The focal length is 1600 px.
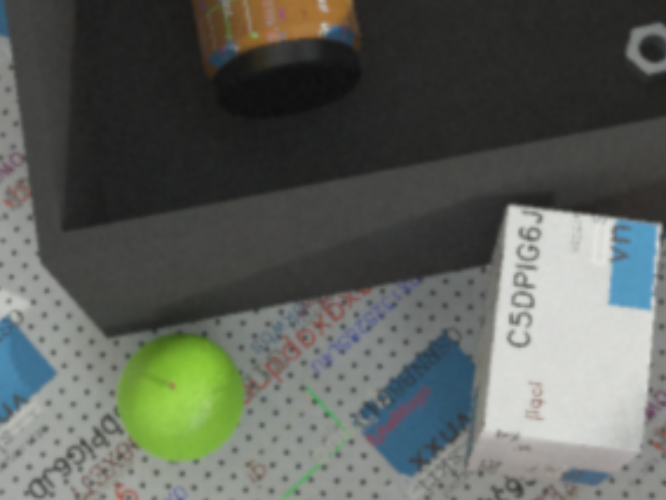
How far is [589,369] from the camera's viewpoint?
0.66 m

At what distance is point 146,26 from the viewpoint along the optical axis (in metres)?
0.86

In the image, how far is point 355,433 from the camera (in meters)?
0.81

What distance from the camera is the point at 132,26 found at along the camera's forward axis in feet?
2.82

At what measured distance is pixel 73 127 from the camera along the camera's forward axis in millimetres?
759

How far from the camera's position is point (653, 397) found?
0.81 m

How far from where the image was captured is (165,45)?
857 millimetres

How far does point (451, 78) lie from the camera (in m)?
0.85
